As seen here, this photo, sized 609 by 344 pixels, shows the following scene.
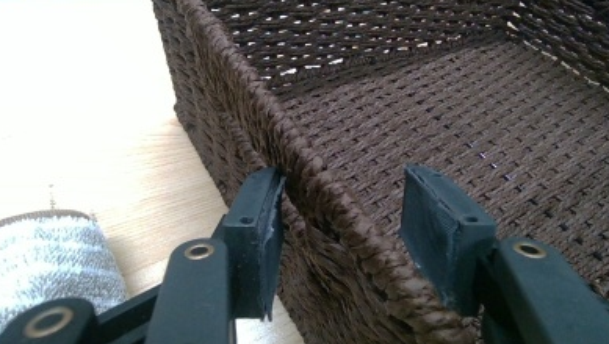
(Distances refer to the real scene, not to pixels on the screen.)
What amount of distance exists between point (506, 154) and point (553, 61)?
17.1 centimetres

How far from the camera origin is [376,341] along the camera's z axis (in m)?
0.084

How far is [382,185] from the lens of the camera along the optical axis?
232 millimetres

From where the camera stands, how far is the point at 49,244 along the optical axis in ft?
0.477

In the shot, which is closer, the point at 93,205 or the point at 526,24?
the point at 93,205

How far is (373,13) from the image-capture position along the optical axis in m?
0.283

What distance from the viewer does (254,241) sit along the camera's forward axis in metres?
0.073

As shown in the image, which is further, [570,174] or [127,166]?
[570,174]

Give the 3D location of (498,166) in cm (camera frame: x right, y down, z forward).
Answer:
(14.6, -0.4, 25.2)

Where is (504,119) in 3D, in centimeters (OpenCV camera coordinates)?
(17.1, -4.5, 28.7)

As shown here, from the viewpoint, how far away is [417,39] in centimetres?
32.7

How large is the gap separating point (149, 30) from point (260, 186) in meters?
0.315

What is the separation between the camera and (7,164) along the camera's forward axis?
220mm

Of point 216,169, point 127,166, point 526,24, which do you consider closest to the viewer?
point 216,169

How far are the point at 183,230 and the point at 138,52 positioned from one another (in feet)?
0.642

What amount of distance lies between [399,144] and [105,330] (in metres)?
0.230

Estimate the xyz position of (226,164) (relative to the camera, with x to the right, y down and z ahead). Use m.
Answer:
(-0.042, -0.004, 0.183)

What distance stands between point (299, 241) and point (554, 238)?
196mm

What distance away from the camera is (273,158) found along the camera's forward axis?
110 millimetres

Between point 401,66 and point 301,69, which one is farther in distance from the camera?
point 401,66

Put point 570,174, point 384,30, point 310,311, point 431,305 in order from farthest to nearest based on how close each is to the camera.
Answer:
1. point 384,30
2. point 570,174
3. point 310,311
4. point 431,305

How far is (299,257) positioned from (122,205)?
0.468 feet

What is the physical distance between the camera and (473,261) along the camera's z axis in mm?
74
